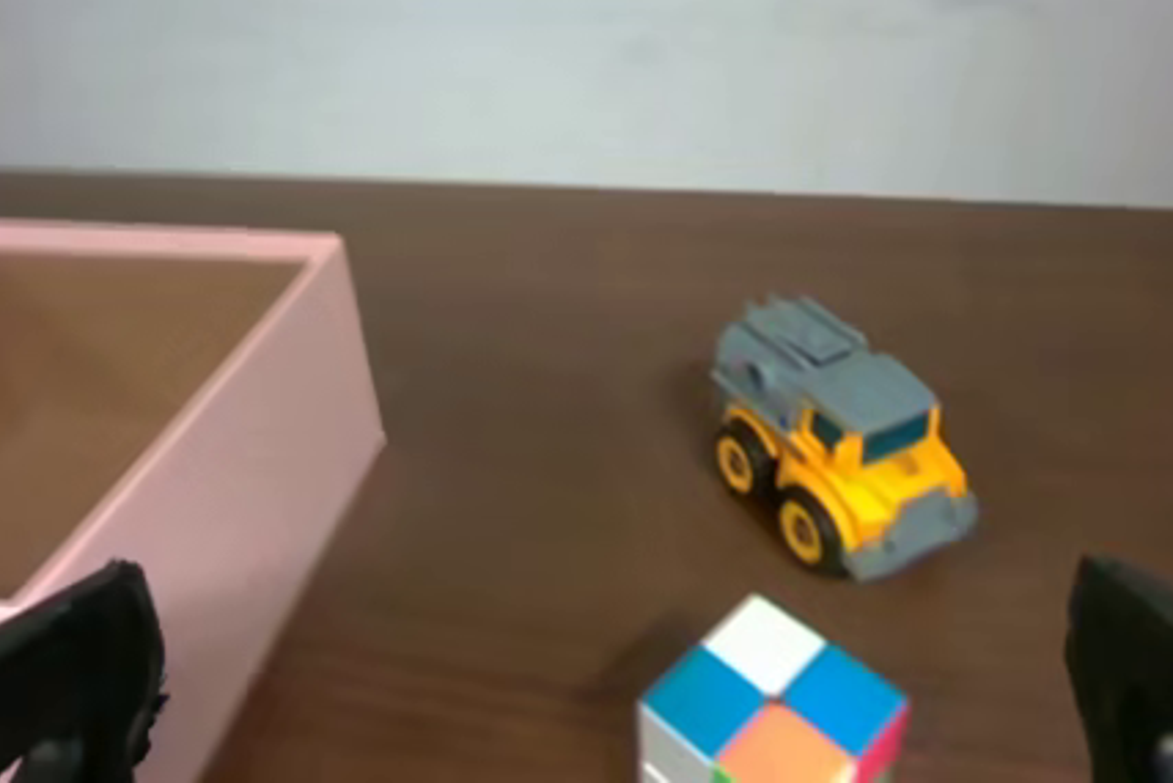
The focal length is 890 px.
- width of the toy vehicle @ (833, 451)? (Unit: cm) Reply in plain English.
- To grasp the toy vehicle @ (833, 451), the gripper must open about 6.7 cm.
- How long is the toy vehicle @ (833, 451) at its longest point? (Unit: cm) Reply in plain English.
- The length of the toy vehicle @ (833, 451) is about 10.8 cm.
